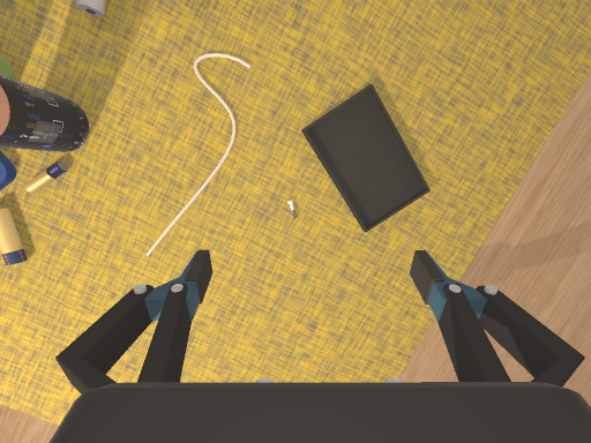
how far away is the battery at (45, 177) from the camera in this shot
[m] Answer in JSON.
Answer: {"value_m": 0.366}
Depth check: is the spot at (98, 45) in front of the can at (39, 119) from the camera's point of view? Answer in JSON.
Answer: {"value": false}
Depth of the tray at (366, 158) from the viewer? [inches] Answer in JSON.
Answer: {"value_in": 15.8}
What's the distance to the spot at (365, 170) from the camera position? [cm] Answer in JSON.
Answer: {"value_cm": 40.4}
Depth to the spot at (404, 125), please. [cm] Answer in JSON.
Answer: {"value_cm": 40.0}
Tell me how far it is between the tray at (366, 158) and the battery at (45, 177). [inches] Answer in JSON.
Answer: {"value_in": 15.8}
